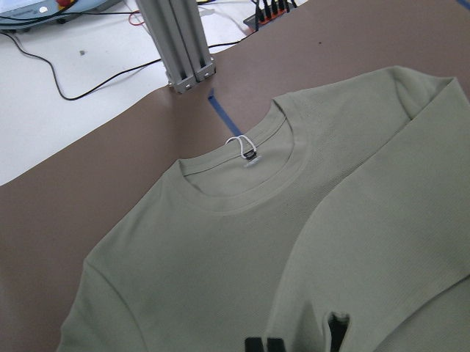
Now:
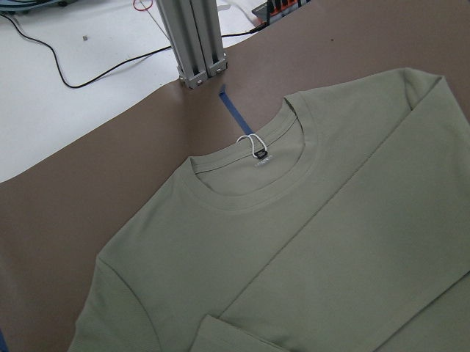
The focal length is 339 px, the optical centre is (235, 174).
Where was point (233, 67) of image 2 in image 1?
[222, 71]
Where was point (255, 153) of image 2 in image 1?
[244, 154]
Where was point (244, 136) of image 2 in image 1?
[233, 137]
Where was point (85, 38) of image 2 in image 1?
[82, 52]
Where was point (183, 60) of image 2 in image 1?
[170, 65]
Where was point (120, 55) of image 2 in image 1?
[115, 67]
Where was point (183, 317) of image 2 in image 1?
[171, 321]
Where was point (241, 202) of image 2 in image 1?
[230, 203]
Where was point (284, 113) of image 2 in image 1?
[273, 114]
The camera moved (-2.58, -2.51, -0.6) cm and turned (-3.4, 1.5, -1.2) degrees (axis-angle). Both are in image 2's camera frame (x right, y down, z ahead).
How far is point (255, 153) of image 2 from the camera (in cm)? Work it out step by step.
In image 1: (244, 154)
Lens distortion: small
With the camera's turn undone = (244, 154) rotated by (3.4, -1.5, 1.2) degrees = (236, 134)
Shift in x = 236 - 255 = -19 px
Pixels from centre = 236 - 235 = 1 px
Depth = (focal length * move right - pixels from centre * move ahead) / shift = (339 * (-2.58) - 1 * (-0.6)) / (-19) = (-874.62 - (-0.6)) / (-19) = -874.02 / (-19) = 46.0 cm
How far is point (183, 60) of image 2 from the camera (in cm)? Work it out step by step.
In image 1: (170, 65)
Lens distortion: small
With the camera's turn undone = (170, 65) rotated by (3.4, -1.5, 1.2) degrees = (162, 40)
Shift in x = 162 - 183 = -21 px
Pixels from centre = 162 - 235 = -73 px
Depth = (focal length * move right - pixels from centre * move ahead) / shift = (339 * (-2.58) - (-73) * (-0.6)) / (-21) = (-874.62 - 43.8) / (-21) = -918.42 / (-21) = 43.7 cm
